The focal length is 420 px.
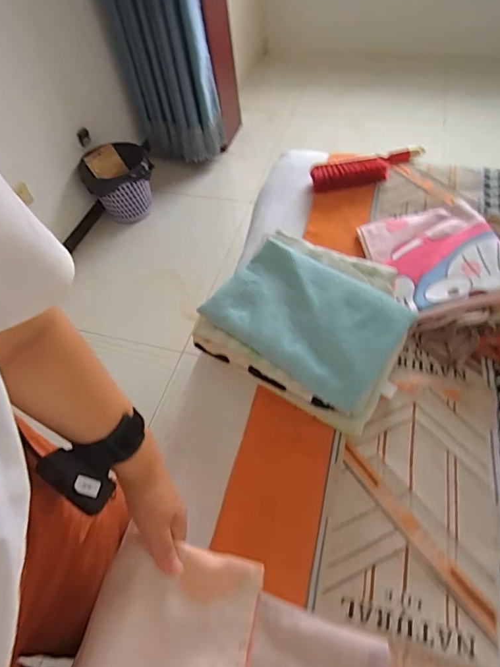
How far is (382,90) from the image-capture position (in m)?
2.105

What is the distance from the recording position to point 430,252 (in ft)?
2.566

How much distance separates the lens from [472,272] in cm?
71.2

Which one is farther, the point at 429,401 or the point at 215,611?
the point at 429,401

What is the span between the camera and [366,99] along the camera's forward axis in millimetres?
2117

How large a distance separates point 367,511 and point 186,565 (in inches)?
9.65

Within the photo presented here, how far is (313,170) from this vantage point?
909 mm

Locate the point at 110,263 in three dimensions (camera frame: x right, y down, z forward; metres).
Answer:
(-0.531, -0.278, 1.614)

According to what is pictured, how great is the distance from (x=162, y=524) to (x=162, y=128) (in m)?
1.648

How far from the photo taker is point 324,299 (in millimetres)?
622

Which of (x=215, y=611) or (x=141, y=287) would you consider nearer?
(x=215, y=611)

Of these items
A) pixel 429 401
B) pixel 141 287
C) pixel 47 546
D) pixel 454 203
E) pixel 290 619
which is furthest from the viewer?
pixel 141 287

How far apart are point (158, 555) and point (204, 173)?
1647 mm

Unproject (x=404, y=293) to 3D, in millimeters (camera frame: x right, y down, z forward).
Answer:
(274, -75, 740)

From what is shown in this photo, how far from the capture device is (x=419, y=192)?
2.997 feet

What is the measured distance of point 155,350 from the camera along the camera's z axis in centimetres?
137.9

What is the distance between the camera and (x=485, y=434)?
62.2cm

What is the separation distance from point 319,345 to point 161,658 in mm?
386

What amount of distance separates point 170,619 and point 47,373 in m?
0.290

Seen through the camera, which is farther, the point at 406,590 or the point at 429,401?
the point at 429,401

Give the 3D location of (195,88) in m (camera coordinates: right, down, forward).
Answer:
(-0.204, -0.940, 1.550)

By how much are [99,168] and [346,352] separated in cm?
133.8

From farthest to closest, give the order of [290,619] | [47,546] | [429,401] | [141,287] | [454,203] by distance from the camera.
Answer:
[141,287] > [454,203] > [429,401] > [290,619] > [47,546]
